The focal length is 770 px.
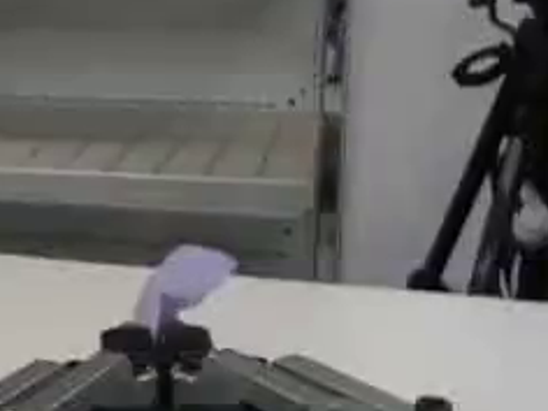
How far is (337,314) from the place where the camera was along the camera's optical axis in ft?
1.310

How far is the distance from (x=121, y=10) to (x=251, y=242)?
0.410m

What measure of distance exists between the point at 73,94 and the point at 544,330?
0.956m

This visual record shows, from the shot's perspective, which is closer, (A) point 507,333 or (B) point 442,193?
(A) point 507,333

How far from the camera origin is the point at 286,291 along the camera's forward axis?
0.420 meters

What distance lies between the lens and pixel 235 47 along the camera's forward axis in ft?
3.783

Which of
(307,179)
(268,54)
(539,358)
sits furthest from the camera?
(268,54)

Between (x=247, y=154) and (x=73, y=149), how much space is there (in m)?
0.227

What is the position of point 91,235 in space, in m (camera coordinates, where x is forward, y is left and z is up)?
(1.240, 0.301, -0.050)

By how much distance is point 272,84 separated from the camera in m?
1.163

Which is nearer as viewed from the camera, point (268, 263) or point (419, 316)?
point (419, 316)

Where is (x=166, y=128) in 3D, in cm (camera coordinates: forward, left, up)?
(106.3, 15.3, 10.7)

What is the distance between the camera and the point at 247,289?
42.1 centimetres

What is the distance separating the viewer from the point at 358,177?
47.84 inches

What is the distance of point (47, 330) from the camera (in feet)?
1.212

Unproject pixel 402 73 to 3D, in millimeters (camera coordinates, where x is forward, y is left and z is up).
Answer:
(1157, -180, 192)

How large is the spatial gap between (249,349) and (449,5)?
0.883 meters

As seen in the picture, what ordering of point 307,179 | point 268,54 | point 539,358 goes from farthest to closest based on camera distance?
point 268,54
point 307,179
point 539,358

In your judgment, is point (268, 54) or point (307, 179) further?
point (268, 54)

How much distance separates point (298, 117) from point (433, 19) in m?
0.233

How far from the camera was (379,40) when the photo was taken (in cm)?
113.5

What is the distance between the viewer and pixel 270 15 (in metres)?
1.134

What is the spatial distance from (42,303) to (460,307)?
215 millimetres
